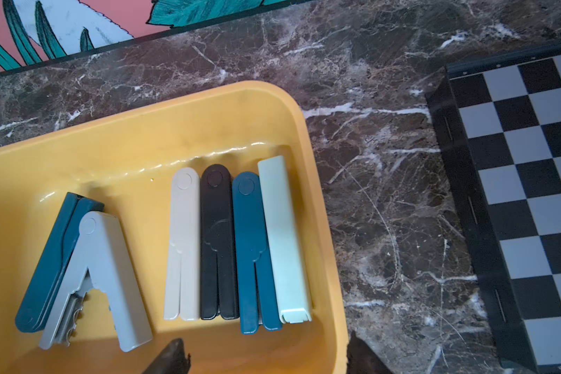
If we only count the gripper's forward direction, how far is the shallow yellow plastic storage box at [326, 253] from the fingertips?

Approx. 78 mm.

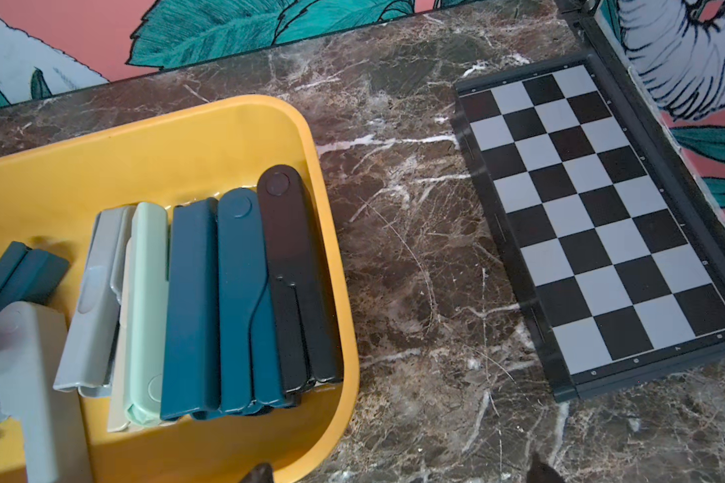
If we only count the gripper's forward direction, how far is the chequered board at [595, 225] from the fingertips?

Approx. 170 mm.

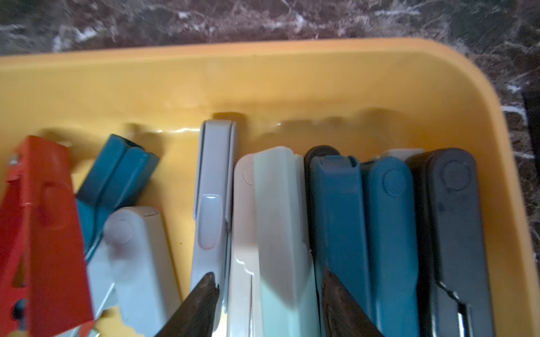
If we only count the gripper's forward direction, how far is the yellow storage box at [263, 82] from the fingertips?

Approx. 80 mm.

